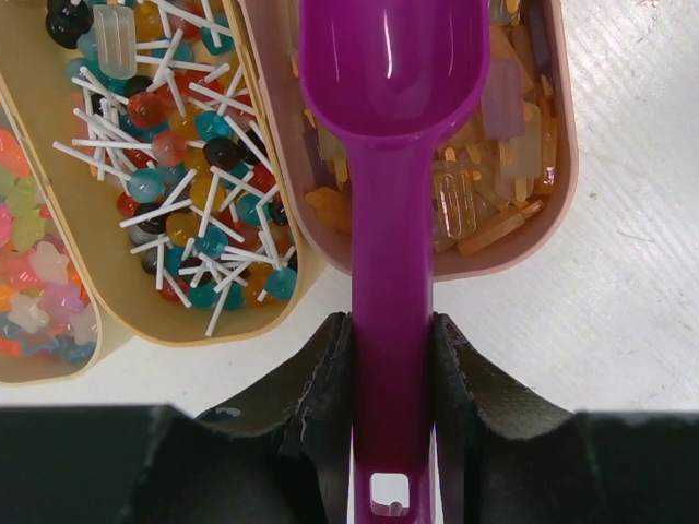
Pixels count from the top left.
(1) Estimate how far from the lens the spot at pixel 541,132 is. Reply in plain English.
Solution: I'd estimate 6.4 in.
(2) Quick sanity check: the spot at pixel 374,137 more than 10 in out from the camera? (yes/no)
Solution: No.
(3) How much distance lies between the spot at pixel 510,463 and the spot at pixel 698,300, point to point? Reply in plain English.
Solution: Around 7.8 in.
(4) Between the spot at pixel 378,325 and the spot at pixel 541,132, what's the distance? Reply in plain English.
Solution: The distance is about 3.7 in.
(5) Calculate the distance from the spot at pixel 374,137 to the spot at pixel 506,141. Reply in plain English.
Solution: It's about 2.3 in.
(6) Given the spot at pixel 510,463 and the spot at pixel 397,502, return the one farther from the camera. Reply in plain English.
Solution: The spot at pixel 397,502 is the farther one.
